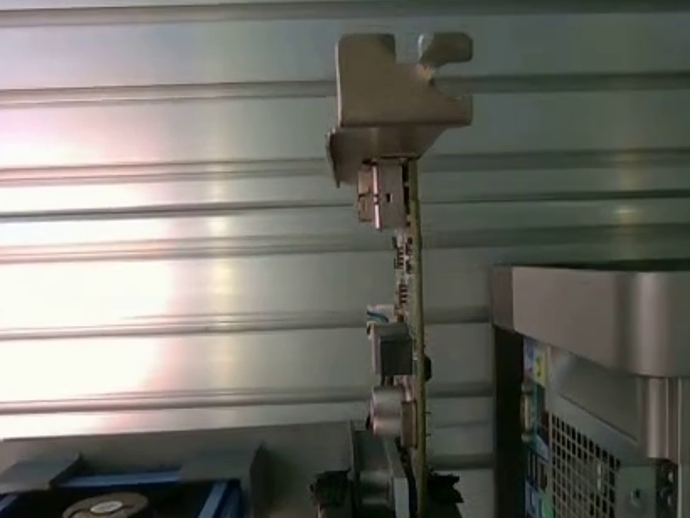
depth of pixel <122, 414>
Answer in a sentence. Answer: In this image, the depth of pixel <122, 414> is roughly 34.6 cm.
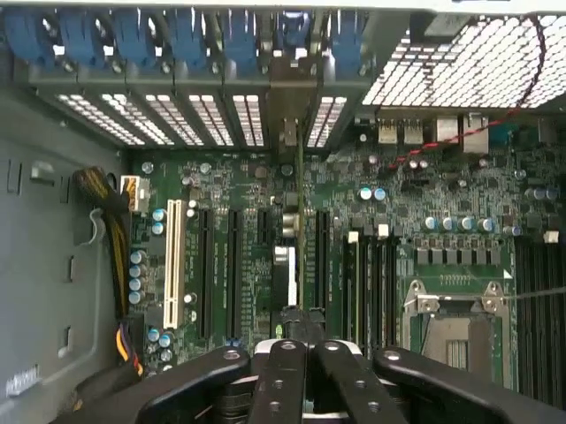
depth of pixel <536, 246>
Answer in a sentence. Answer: In this image, the depth of pixel <536, 246> is roughly 24.6 cm.
